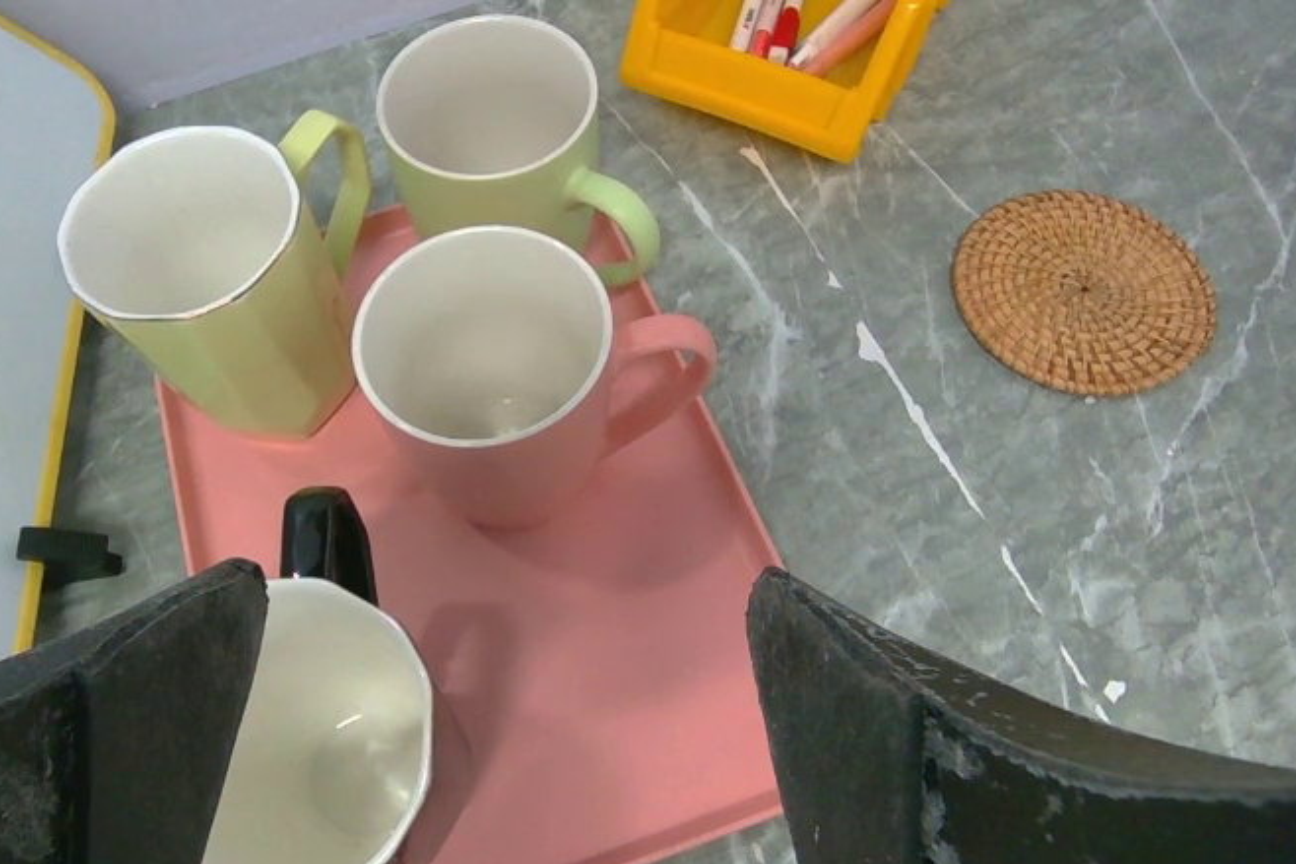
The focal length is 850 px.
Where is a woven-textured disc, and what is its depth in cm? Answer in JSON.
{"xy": [1086, 296], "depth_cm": 36.7}
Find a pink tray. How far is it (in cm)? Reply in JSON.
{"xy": [576, 618], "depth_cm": 33.1}
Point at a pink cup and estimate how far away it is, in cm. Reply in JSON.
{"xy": [493, 355], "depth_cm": 32.8}
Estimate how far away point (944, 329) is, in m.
0.372
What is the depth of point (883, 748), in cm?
9.1
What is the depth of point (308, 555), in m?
0.242
